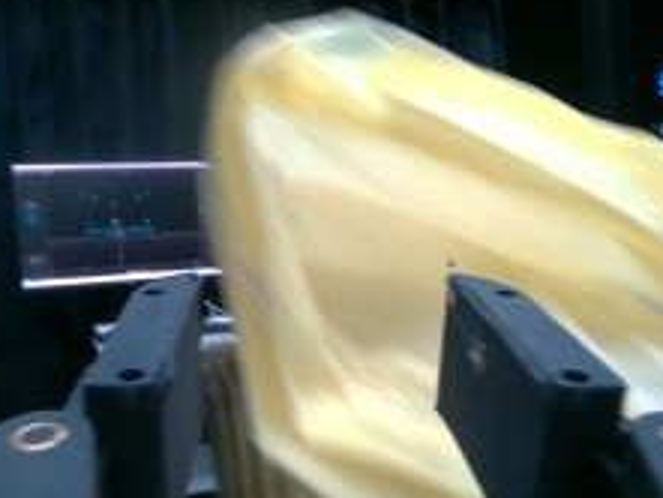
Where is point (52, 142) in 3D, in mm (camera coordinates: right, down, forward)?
(-879, -336, 1991)

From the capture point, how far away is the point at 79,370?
1.979 metres

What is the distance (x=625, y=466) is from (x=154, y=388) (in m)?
0.053

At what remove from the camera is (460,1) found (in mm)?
2613

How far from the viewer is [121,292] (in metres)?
1.975

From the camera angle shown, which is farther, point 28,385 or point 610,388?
point 28,385

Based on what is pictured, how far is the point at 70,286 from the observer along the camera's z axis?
1775mm

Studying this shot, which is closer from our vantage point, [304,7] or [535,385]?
[535,385]

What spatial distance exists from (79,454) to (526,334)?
57 millimetres

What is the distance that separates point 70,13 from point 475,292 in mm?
2236

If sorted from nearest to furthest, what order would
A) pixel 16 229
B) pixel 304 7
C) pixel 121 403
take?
pixel 121 403, pixel 16 229, pixel 304 7

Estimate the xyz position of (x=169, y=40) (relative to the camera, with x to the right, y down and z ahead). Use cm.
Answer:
(-53.8, -68.6, 215.1)

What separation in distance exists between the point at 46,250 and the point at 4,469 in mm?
1856

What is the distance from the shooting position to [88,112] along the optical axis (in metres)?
2.032

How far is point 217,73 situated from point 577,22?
1125 mm

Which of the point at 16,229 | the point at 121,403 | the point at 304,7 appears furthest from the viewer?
the point at 304,7

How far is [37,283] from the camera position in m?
1.736

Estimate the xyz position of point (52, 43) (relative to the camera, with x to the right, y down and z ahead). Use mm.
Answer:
(-879, -647, 2006)

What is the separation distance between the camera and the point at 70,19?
2.029 metres

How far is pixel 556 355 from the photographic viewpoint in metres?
0.082

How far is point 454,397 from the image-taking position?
10.5 centimetres

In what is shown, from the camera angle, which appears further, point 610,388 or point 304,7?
point 304,7
